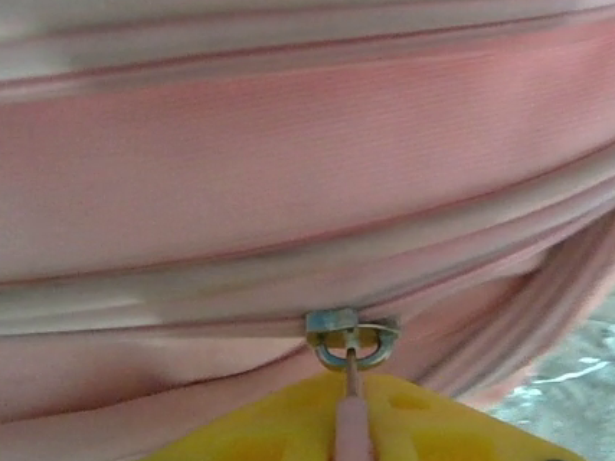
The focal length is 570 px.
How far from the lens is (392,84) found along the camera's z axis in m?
0.086

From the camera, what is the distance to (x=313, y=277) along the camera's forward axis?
105 millimetres

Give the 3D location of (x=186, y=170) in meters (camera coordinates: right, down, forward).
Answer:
(-0.019, -0.010, 0.091)

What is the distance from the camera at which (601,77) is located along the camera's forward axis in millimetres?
94

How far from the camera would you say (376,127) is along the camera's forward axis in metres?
0.090

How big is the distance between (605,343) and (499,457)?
0.169m

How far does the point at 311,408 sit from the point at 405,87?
50mm

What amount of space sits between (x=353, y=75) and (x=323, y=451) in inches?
2.07

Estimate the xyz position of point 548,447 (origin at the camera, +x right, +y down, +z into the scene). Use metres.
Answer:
(0.029, 0.026, 0.068)

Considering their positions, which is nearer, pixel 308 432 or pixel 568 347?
pixel 308 432

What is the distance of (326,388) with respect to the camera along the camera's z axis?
0.087 metres

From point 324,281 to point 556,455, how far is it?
0.167 feet

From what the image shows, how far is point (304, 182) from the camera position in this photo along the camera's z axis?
95mm

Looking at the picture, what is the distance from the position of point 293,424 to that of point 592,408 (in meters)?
0.183

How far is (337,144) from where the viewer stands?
0.298 ft

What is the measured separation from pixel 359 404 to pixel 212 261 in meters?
0.038

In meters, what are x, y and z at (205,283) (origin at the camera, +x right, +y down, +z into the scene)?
(-0.018, 0.009, 0.102)

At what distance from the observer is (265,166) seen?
0.302 feet

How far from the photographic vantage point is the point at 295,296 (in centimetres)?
10.8
